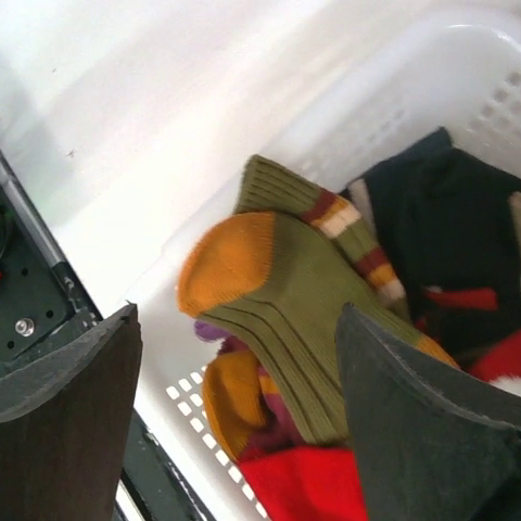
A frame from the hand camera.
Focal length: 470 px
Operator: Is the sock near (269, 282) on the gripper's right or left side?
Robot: right
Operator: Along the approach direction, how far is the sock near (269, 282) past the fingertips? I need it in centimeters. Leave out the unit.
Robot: 6.5
